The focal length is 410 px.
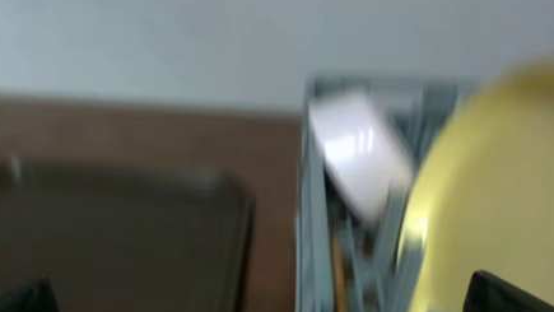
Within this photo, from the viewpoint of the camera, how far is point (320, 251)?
0.216 metres

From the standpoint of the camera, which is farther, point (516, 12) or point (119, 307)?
point (516, 12)

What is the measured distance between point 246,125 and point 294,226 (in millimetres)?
223

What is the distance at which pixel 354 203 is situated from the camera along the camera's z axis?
31.4 centimetres

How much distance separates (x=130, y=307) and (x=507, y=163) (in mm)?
275

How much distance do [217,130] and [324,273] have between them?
0.376m

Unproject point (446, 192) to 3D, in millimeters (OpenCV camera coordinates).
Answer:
(120, 26, 302)

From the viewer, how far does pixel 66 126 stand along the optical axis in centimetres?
54.2

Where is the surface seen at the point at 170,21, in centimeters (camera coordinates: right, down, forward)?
(-14.6, -18.4, 55.8)

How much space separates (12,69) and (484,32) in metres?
0.676

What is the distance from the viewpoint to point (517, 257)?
24.6 cm

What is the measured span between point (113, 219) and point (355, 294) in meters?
0.227

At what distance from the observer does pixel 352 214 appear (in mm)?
378

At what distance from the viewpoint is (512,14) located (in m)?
0.538

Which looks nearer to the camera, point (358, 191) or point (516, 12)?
point (358, 191)

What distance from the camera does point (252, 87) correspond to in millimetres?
596

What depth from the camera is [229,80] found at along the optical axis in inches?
23.39

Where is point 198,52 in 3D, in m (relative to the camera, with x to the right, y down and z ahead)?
(-0.111, -0.145, 0.577)

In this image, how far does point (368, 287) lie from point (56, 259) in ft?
0.825

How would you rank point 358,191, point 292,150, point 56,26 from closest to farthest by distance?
1. point 358,191
2. point 292,150
3. point 56,26

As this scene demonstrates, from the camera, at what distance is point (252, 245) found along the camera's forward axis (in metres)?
0.361

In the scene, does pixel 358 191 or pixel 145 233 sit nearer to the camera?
pixel 358 191

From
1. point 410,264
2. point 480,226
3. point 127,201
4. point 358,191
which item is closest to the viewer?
point 410,264
